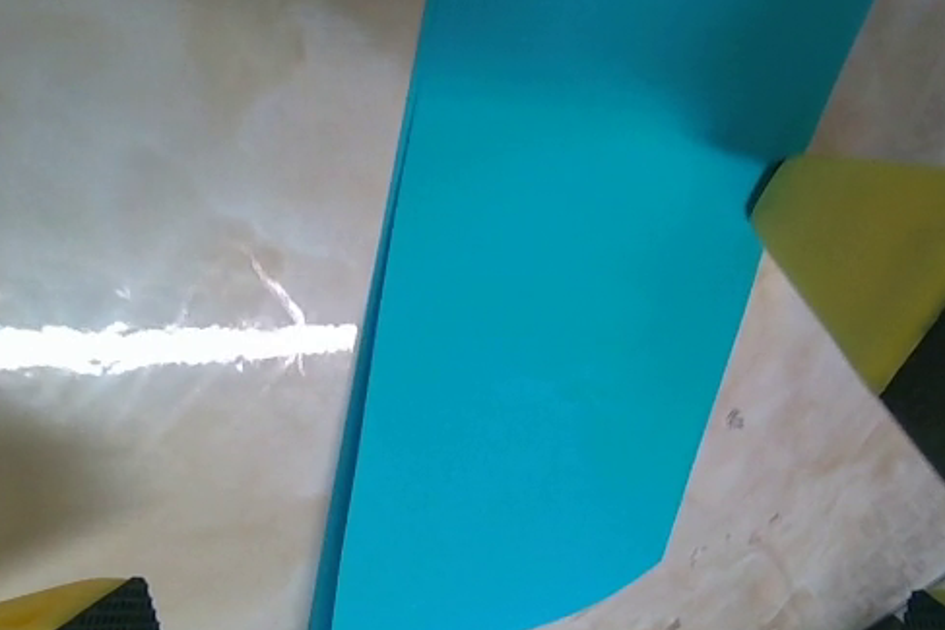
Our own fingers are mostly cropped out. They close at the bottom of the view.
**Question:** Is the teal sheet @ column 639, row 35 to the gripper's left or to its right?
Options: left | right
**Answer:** right

